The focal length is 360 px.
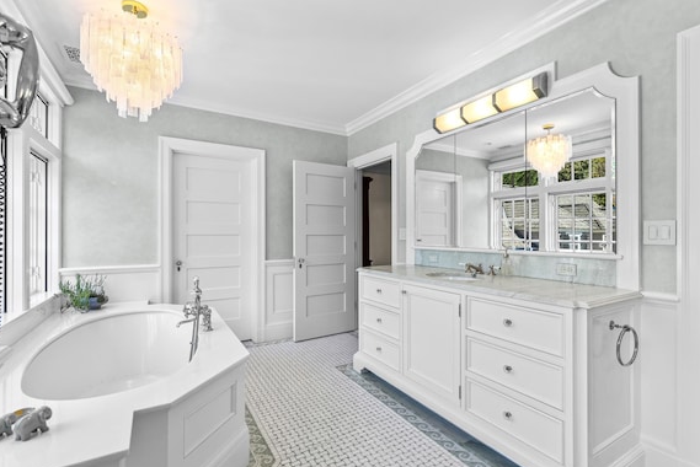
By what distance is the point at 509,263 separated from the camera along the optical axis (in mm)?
2408

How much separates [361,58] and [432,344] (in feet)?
7.01

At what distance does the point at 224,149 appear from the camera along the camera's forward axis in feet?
12.2

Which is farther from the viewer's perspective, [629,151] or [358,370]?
[358,370]

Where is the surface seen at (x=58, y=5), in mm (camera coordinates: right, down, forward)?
(-1676, -1310, 2134)

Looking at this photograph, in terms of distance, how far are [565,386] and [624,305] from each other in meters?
0.52

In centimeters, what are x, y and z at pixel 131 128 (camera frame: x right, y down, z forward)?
(-197, -94, 330)

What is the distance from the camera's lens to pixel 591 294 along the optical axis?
1.64 m

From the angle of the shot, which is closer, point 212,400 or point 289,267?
point 212,400

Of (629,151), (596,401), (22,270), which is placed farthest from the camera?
(22,270)

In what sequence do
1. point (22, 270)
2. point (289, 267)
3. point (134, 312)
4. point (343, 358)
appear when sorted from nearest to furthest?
point (22, 270), point (134, 312), point (343, 358), point (289, 267)

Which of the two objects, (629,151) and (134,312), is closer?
(629,151)

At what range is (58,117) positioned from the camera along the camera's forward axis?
117 inches

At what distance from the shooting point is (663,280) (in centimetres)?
168

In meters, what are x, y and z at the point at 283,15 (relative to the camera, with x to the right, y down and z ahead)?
(-0.40, -1.33, 2.23)

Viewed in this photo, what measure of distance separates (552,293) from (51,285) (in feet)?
12.1

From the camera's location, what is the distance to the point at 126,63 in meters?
1.91

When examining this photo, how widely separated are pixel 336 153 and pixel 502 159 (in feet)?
7.62

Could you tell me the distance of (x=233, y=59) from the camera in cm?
277

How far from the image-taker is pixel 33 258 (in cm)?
289

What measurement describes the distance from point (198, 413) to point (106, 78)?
5.70ft

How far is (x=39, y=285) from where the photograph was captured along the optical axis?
2.94 meters

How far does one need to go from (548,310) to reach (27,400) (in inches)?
83.8
